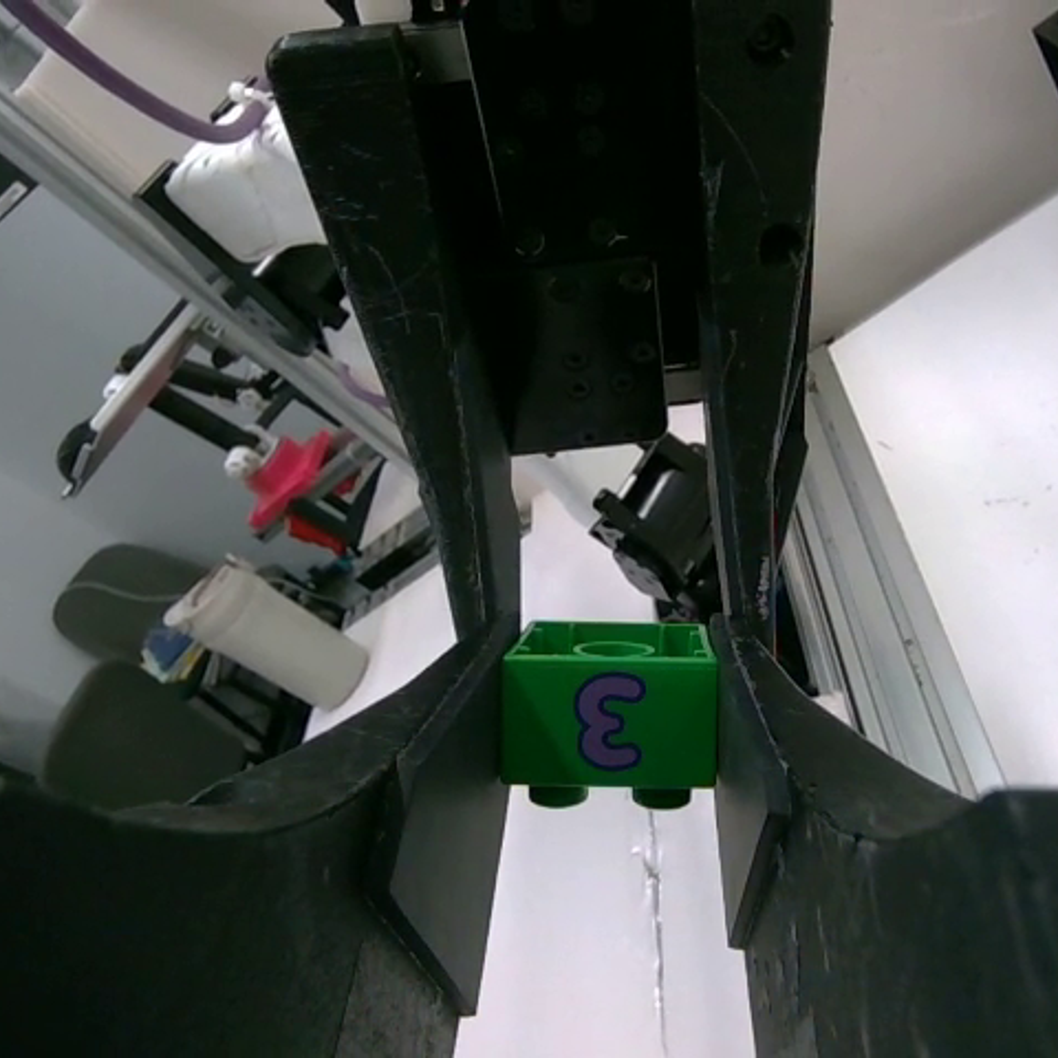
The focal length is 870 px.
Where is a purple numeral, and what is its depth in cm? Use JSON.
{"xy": [607, 688], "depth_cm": 12.3}
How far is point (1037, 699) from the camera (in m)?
0.44
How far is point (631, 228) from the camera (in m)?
0.17
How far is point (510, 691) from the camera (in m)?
0.12
